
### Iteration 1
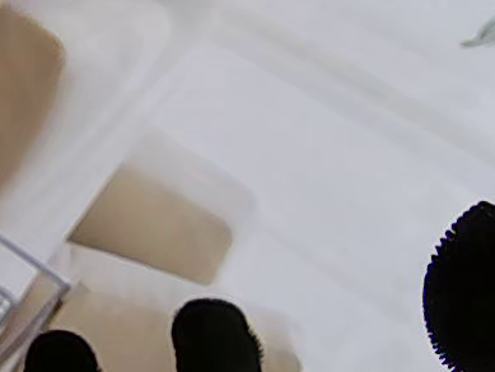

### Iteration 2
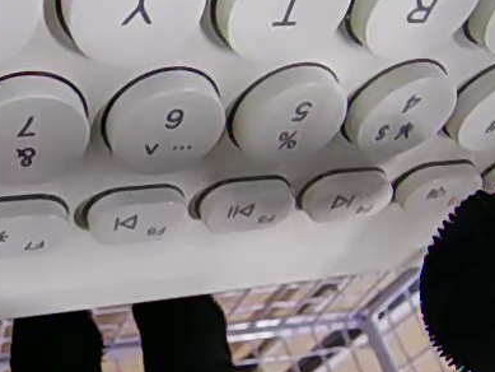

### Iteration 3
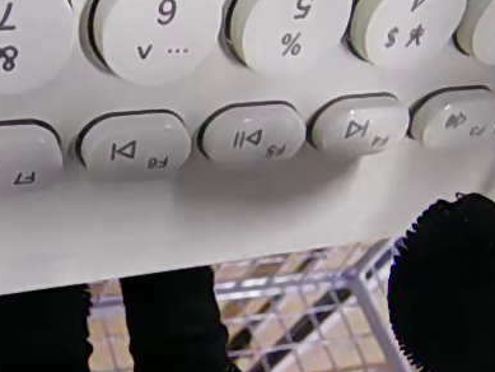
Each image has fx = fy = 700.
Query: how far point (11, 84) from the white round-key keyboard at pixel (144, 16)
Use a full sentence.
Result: The segment joining point (11, 84) and the white round-key keyboard at pixel (144, 16) has a length of 0.016 m.
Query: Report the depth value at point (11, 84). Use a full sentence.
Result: The range from the camera to point (11, 84) is 0.072 m.
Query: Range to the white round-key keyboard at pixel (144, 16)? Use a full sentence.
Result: The z-distance from the camera to the white round-key keyboard at pixel (144, 16) is 0.074 m.
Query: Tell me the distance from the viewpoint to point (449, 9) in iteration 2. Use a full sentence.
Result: The estimated depth of point (449, 9) in iteration 2 from the camera is 0.089 m.
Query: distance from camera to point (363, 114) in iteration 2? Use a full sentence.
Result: Relative to the camera, point (363, 114) in iteration 2 sits at a depth of 0.094 m.
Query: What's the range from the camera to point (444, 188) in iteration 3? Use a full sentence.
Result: Relative to the camera, point (444, 188) in iteration 3 sits at a depth of 0.118 m.
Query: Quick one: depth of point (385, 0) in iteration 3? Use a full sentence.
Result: Point (385, 0) in iteration 3 is at a depth of 0.086 m.
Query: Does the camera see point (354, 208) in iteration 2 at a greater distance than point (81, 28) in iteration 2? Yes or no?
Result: yes
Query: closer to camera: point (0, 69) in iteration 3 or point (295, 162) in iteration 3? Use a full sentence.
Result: Between point (0, 69) in iteration 3 and point (295, 162) in iteration 3, the one that comes first in depth is point (0, 69) in iteration 3.
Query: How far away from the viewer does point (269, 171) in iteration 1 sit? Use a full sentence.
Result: Point (269, 171) in iteration 1 has a depth from the camera of 0.637 m.
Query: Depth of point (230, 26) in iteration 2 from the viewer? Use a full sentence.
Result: Relative to the camera, point (230, 26) in iteration 2 sits at a depth of 0.076 m.
